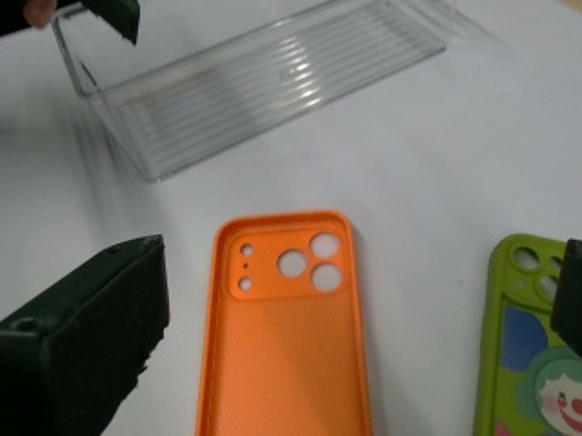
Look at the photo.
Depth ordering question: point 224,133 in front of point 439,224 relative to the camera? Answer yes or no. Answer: No.
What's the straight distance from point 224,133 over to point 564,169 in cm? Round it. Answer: About 22 cm.
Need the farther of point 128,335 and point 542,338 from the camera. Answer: Point 542,338.
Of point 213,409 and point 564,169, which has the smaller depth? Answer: Point 213,409.
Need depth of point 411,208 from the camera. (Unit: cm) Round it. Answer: About 23 cm.
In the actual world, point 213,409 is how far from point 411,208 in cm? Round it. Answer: About 15 cm.
